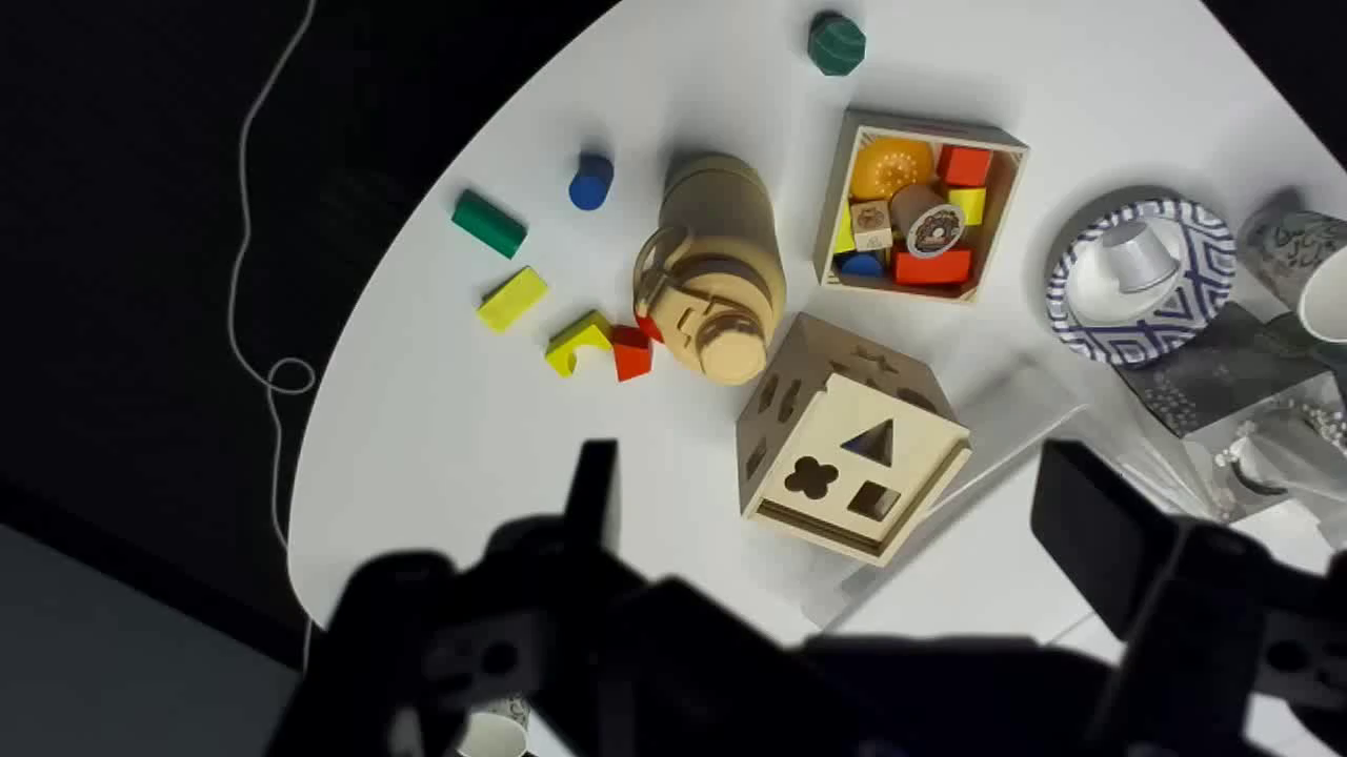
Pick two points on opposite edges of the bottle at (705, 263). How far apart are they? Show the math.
Actual size ≈ 9.4 cm
Edges: (646, 242), (785, 291)
Size in the image = √((785 - 646)² + (291 - 242)²) = 147 px
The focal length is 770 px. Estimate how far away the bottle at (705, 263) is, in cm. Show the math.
Depth = focal length × actual size / size in the image = 770 × 9.4 / 147 = 49.2 cm
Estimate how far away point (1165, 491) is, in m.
0.701
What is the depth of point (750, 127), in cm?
63.2
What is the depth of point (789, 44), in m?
0.599
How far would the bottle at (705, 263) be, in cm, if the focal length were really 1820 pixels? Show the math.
Depth = focal length × actual size / size in the image = 1820 × 9.4 / 147 = 116.4 cm
